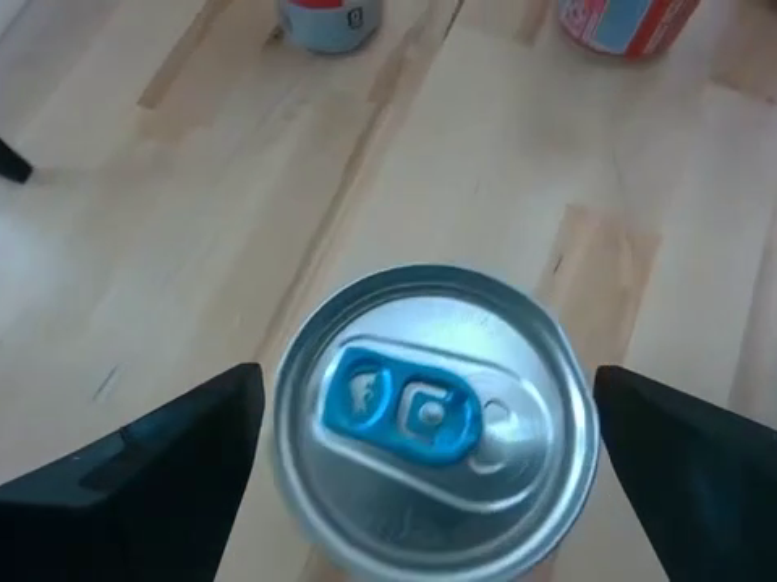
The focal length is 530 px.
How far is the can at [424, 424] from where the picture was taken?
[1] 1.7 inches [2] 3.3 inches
[2]
